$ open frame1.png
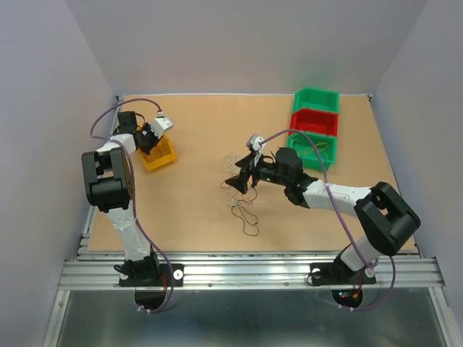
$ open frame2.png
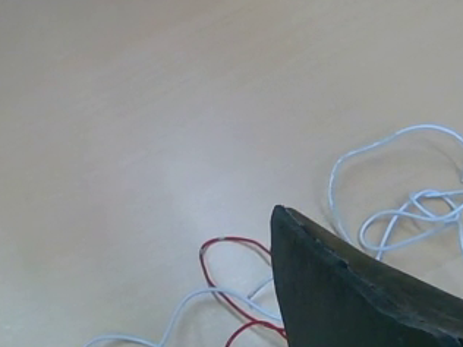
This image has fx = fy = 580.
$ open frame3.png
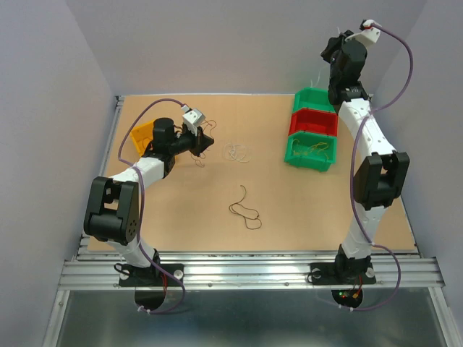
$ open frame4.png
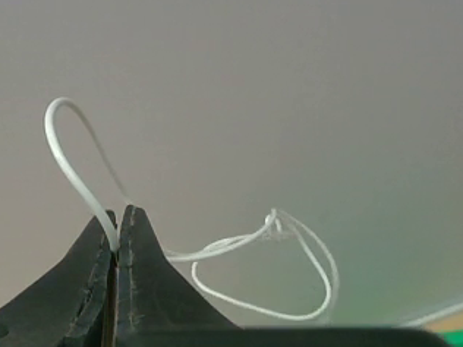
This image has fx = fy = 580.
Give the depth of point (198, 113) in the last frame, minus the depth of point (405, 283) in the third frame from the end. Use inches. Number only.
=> 8.8
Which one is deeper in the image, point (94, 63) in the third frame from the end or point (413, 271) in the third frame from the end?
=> point (94, 63) in the third frame from the end
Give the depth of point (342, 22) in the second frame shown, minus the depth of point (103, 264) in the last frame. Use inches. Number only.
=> 9.7
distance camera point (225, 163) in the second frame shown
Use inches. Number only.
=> 12.3
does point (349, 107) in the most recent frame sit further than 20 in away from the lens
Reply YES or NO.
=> NO
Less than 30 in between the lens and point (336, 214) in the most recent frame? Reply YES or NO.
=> YES
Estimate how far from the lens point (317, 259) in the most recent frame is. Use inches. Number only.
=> 17.1
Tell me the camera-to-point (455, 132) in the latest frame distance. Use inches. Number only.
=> 14.6
